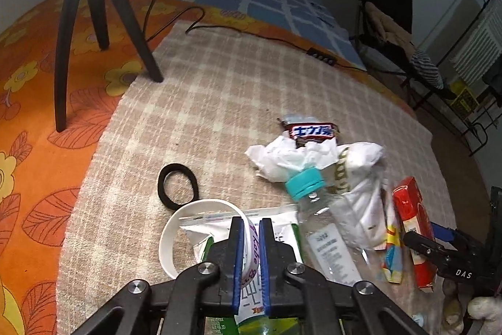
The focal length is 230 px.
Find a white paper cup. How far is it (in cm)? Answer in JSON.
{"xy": [190, 225], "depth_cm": 15.9}
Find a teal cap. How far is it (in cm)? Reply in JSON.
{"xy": [307, 185], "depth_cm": 18.3}
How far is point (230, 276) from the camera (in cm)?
7.7
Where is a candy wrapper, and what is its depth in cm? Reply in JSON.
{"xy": [313, 132], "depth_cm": 25.3}
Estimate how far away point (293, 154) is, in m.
0.193
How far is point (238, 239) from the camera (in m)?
0.100
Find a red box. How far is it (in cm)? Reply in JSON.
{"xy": [415, 225], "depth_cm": 20.1}
